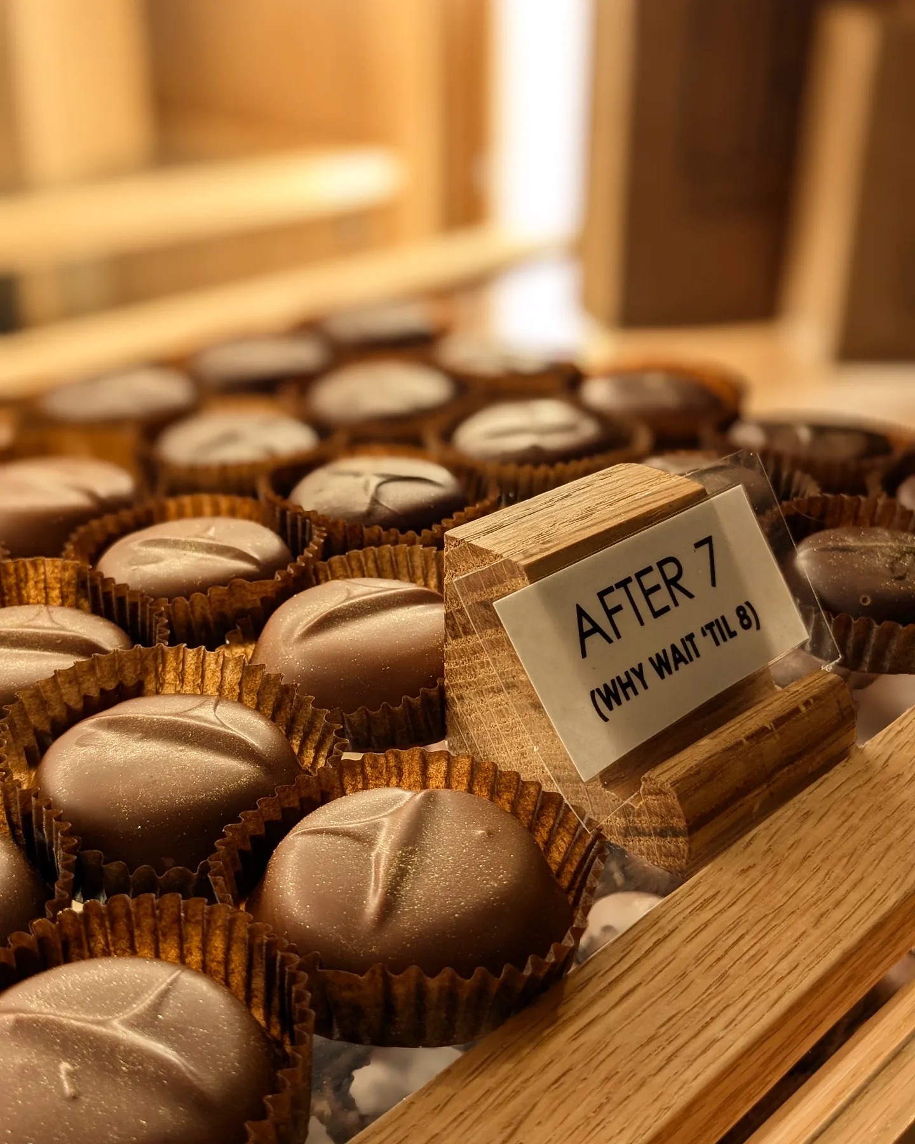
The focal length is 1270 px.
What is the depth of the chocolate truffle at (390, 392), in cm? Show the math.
Edges: (308, 403), (452, 381)
True size ~ 3.3 cm
Apparent size = sqrt((452 - 308)**2 + (403 - 381)**2) = 146 px
Distance = focal length * true size / apparent size = 1270 * 3.3 / 146 = 28.7 cm
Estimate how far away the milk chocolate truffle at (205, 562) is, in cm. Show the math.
Edges: (103, 575), (281, 538)
True size ~ 2.9 cm
Apparent size = sqrt((281 - 103)**2 + (575 - 538)**2) = 182 px
Distance = focal length * true size / apparent size = 1270 * 2.9 / 182 = 20.2 cm
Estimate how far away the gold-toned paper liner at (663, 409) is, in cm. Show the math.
Edges: (579, 393), (743, 393)
True size ~ 3.8 cm
Apparent size = 743 - 579 = 164 px
Distance = focal length * true size / apparent size = 1270 * 3.8 / 164 = 29.4 cm
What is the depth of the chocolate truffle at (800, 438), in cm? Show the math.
Edges: (729, 433), (892, 446)
True size ~ 3.3 cm
Apparent size = sqrt((892 - 729)**2 + (446 - 433)**2) = 164 px
Distance = focal length * true size / apparent size = 1270 * 3.3 / 164 = 25.6 cm
